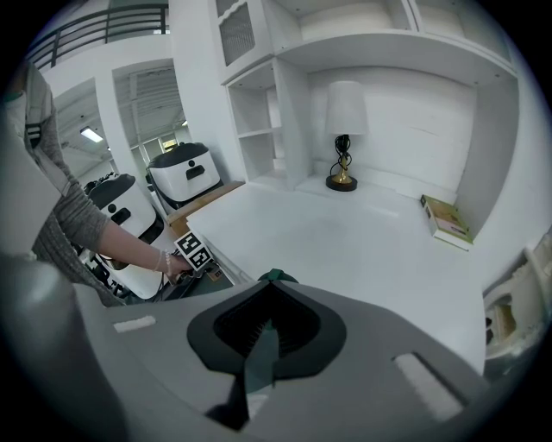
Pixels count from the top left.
Input: From the camera, how far is the surface at (329, 217)? In millimetres, please. Tell me briefly.
Output: The surface at (329, 217) sits 376 mm from the camera.
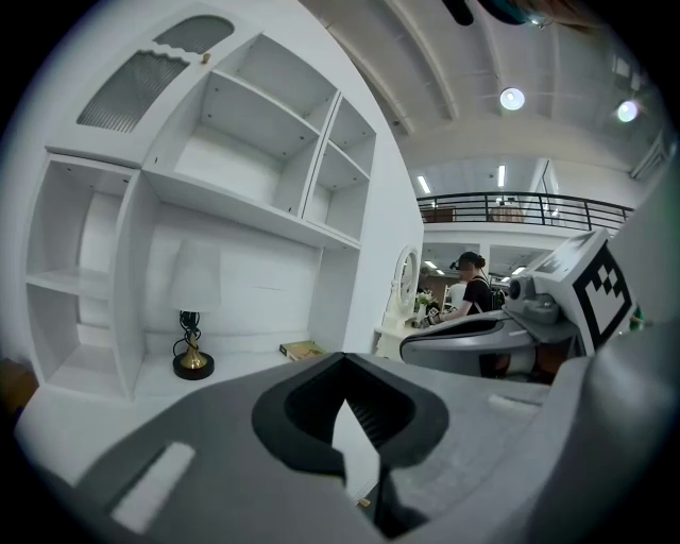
Input: From the camera, how far is the surface at (409, 146)? In millimetres, please. Tell me briefly.
Output: The surface at (409, 146) sits 3901 mm from the camera.
